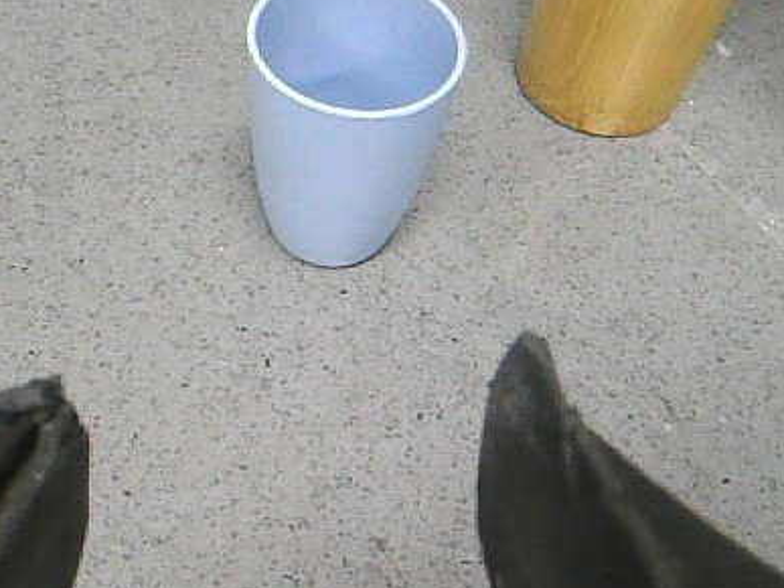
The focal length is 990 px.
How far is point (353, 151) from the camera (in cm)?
34.5
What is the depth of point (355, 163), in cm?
35.1
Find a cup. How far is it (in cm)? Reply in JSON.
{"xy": [355, 51], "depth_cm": 39.9}
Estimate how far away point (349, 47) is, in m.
0.398
